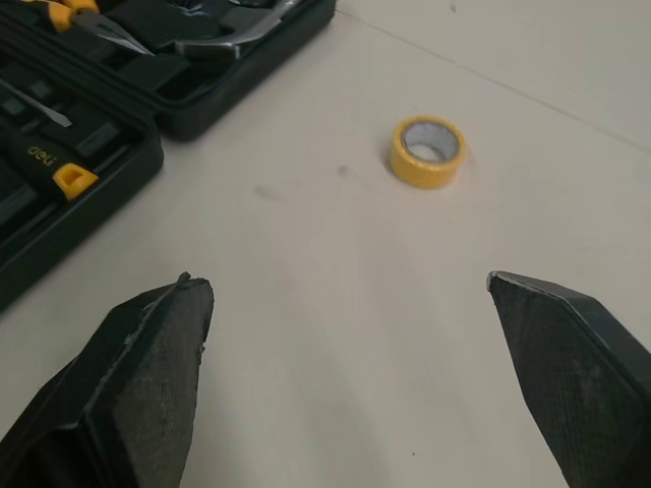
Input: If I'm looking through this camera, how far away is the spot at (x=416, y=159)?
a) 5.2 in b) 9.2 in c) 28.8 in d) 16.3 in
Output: b) 9.2 in
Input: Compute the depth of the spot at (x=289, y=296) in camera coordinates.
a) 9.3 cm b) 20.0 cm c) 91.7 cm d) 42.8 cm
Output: b) 20.0 cm
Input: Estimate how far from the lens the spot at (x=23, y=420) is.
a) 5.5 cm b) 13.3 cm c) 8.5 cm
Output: a) 5.5 cm
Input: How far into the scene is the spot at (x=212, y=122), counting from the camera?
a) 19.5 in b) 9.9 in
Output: b) 9.9 in
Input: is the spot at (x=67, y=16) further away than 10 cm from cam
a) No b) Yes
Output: b) Yes
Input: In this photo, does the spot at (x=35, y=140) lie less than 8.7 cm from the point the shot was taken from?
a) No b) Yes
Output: a) No
